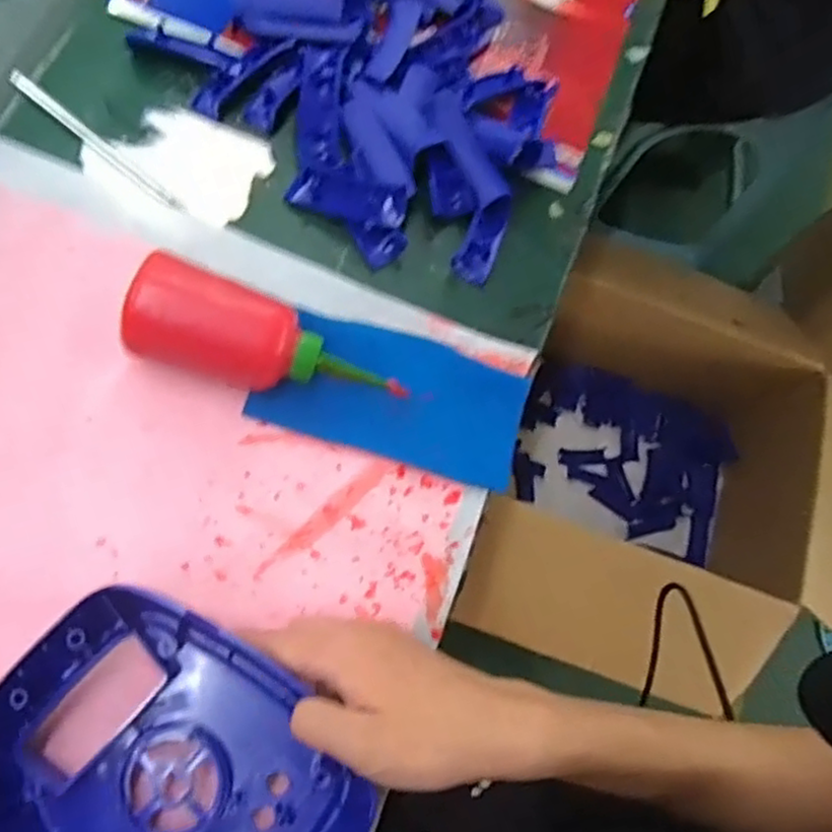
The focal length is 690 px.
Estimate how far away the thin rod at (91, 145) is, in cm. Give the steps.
Endpoints: (9, 74), (181, 214)
Actual span ≈ 15.7 cm
Span in the image = √((181 - 9)² + (214 - 74)²) = 222 px
Distance = focal length × actual span / span in the image = 690 × 15.7 / 222 = 48.8 cm
